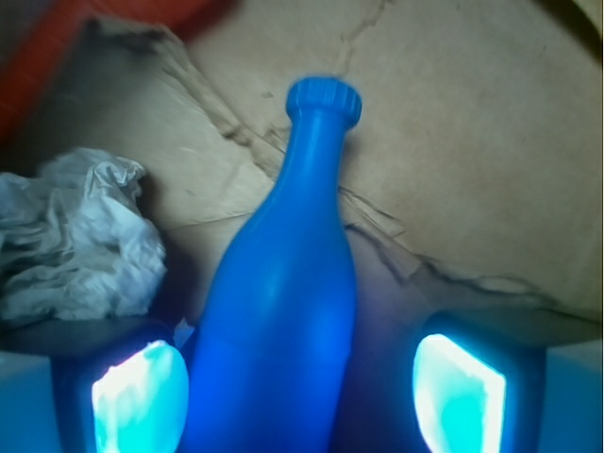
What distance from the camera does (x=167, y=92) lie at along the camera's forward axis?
0.292 feet

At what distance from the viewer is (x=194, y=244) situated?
0.294 ft

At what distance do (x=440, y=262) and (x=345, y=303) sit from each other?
0.134 feet

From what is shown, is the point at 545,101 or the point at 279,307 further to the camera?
the point at 545,101

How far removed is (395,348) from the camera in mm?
89

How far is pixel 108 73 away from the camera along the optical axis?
0.090 meters

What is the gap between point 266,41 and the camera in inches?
3.70

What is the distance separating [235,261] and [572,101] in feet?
0.404

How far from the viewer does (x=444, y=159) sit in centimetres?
9.4

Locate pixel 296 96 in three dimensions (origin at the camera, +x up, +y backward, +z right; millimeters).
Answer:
(31, -72, 2)

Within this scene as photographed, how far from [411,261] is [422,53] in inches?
2.59

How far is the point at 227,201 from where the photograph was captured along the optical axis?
0.090 m

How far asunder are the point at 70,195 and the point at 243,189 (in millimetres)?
44

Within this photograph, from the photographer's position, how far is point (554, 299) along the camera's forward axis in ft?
0.301

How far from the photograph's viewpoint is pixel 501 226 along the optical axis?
9.3 centimetres

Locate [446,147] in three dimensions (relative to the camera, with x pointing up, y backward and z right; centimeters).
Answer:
(2.6, -9.4, 4.9)

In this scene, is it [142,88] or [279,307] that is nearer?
[279,307]

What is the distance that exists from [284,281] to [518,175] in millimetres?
85

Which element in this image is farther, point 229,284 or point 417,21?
point 417,21

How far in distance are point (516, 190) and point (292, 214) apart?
7.7cm

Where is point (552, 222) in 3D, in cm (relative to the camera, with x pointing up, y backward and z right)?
(0.3, -9.3, 8.5)
